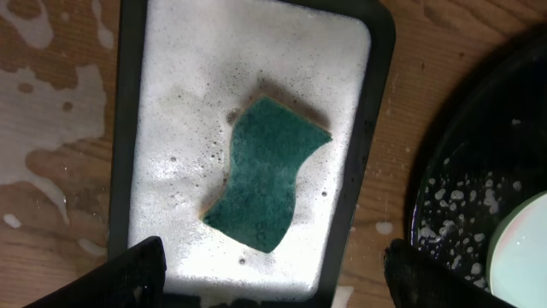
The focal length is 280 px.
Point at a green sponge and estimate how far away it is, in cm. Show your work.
Pixel: (266, 171)
Opposite edges: (231, 237), (293, 112)
Apparent size = √((293 - 231)² + (237 - 112)²) = 140 px
Real size ≈ 11.4 cm
Distance = focal length · real size / apparent size = 280 · 11.4 / 140 = 22.8 cm
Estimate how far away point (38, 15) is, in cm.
20.3
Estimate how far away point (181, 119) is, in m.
0.22
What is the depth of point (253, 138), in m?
0.22
